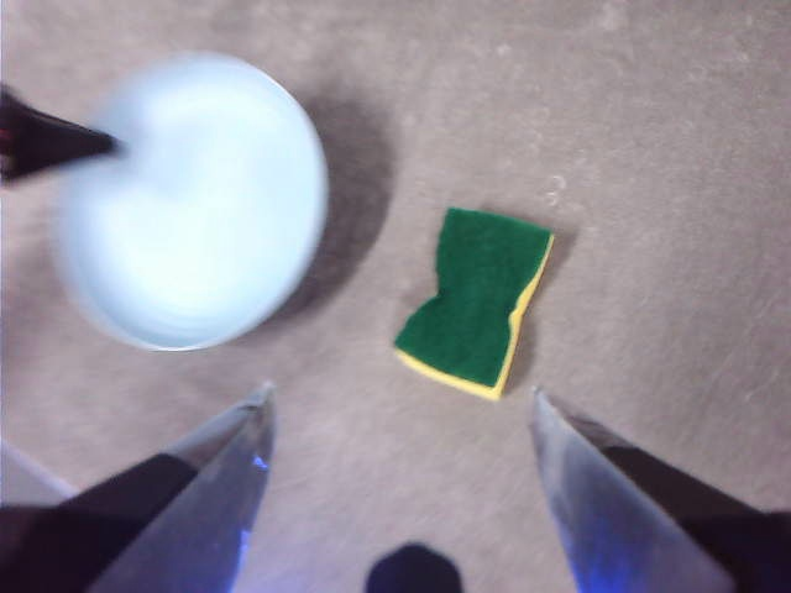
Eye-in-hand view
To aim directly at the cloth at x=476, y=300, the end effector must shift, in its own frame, down.
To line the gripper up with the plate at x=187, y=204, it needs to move 16 centimeters left.
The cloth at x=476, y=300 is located 19 centimeters from the end effector's fingertips.
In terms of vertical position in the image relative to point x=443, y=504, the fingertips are further up.
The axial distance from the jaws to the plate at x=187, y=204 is 30 centimeters.
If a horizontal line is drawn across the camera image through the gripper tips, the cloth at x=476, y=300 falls above it.
